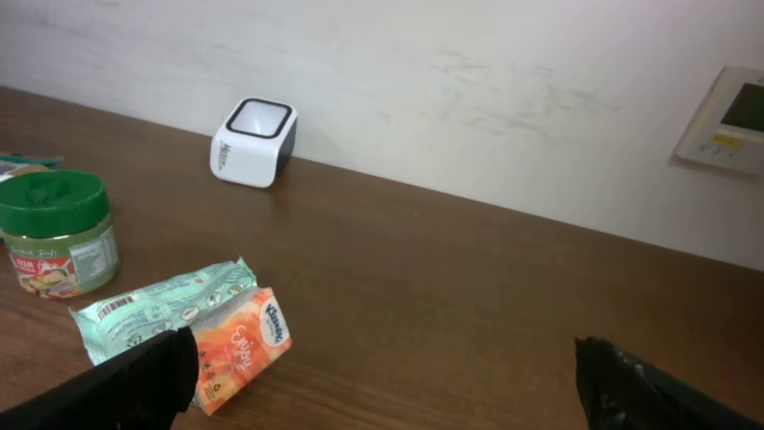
In this image, the jar near 54,202 sits on the gripper's left.
Looking down the gripper's axis, the fingertips are behind the jar near 54,202 by 18.2 cm.
